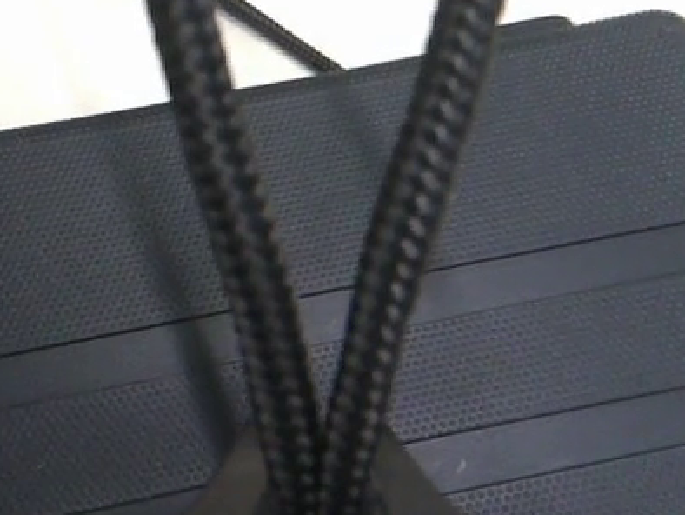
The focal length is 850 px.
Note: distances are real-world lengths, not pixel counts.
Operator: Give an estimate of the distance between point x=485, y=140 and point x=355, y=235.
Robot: 3.6 centimeters
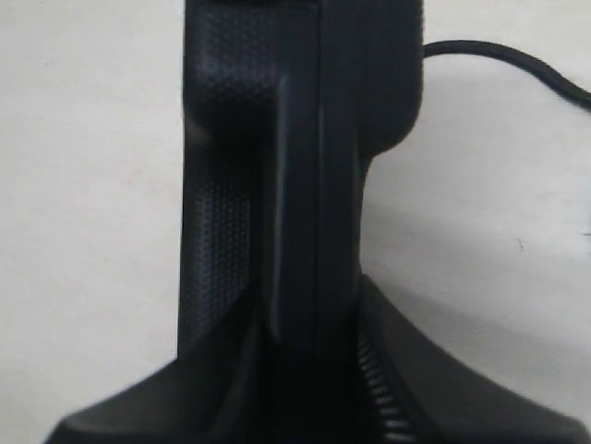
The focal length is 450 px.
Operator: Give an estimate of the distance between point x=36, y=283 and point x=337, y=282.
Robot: 39.8 centimeters
